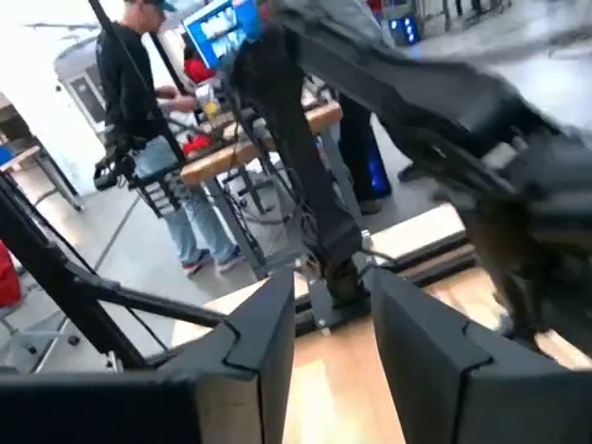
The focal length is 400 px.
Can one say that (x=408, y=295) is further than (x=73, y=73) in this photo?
No

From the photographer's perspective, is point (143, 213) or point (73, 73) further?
point (73, 73)

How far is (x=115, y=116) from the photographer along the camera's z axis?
181.5cm

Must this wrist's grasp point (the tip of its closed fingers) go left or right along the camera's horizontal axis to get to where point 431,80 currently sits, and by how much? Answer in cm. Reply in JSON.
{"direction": "right", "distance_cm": 8.5}

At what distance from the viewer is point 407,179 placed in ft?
8.933

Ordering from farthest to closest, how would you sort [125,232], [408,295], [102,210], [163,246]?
[102,210], [125,232], [163,246], [408,295]

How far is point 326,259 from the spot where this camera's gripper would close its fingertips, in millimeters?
464

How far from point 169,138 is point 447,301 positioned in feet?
5.358

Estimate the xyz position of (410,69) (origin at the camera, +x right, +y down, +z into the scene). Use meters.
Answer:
(0.086, -0.114, 0.298)

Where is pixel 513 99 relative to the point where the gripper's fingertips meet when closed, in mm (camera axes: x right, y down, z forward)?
(135, -100, 157)

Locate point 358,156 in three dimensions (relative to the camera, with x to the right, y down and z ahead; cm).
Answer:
(37.7, -40.0, 242.1)

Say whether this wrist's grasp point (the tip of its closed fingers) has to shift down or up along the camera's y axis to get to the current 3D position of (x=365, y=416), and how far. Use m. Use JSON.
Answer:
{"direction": "down", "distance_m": 0.213}

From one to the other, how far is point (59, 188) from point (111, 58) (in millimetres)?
4266

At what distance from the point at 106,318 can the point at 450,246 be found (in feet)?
1.785

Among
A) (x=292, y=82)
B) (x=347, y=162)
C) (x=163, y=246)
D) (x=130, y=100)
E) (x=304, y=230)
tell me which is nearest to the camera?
(x=292, y=82)

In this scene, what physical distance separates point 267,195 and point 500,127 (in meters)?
2.744

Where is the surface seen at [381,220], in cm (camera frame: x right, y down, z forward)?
(51.9, -1.2, 242.4)

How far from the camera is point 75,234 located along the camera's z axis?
4411mm

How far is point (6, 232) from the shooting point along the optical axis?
20.22 inches

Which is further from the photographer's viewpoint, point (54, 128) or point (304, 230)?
point (54, 128)

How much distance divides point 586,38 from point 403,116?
419.8 centimetres

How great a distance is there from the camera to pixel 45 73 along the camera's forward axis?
4.936 m

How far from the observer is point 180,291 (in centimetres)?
254.9

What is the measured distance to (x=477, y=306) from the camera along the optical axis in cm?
54.6

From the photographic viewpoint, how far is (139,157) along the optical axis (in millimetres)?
1946

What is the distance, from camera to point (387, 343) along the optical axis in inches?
3.63

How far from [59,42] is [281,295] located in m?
6.069
